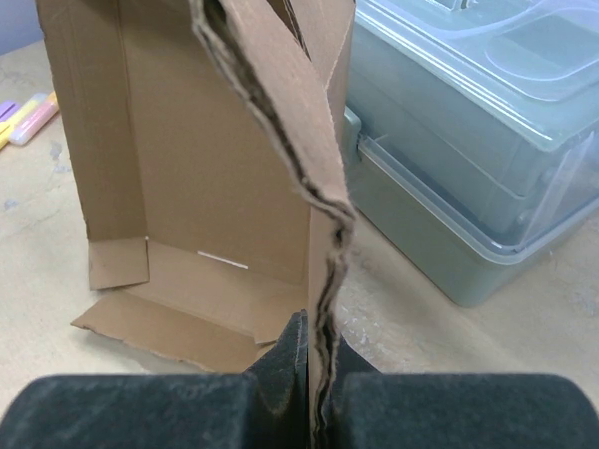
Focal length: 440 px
If I'm looking through this camera, how far away is pixel (236, 290)?
A) 42.9 cm
B) 65.8 cm
Answer: A
What's the distance from my viewpoint to pixel (510, 358)?
A) 37.8 cm
B) 82.3 cm
C) 179.2 cm
Answer: A
What depth does the camera see pixel (584, 240) at?
A) 45.6 cm
B) 29.6 cm
Answer: A
